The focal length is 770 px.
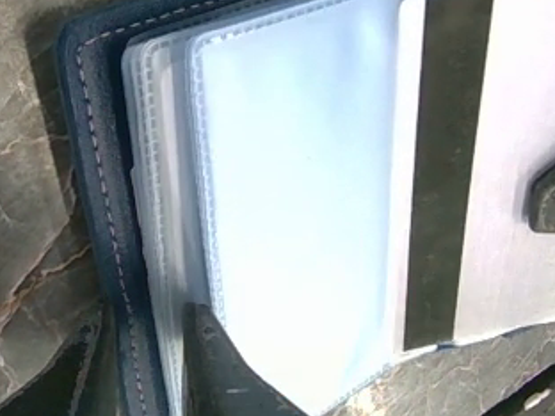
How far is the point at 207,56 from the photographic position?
12.4 cm

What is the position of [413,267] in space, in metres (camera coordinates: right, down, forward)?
(0.029, 0.013, 0.178)

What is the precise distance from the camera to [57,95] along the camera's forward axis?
12.8 centimetres

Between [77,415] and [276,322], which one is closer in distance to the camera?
[77,415]

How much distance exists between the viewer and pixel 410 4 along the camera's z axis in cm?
14.8

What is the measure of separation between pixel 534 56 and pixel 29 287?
0.361 ft

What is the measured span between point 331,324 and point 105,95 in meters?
0.072

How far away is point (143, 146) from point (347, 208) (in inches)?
1.87

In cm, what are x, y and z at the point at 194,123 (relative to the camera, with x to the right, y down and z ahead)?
(-1.4, -1.4, 12.9)

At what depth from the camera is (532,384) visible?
25.4cm

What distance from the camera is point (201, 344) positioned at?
0.392 ft

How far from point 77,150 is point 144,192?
0.014 meters

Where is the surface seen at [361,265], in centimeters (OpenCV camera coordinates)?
(1.7, 1.2, 16.7)

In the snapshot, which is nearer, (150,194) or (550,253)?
(150,194)

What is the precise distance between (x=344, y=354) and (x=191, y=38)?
8.4 centimetres

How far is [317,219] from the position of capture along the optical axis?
0.154m

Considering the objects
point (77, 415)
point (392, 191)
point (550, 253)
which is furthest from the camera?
point (550, 253)

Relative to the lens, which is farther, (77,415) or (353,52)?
(353,52)

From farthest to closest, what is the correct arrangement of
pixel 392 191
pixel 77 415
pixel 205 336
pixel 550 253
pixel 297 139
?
pixel 550 253 → pixel 392 191 → pixel 297 139 → pixel 205 336 → pixel 77 415

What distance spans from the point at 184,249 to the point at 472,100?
0.220ft

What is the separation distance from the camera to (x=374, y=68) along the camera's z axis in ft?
0.487

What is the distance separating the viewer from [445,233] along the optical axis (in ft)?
0.583

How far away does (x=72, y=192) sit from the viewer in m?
0.136
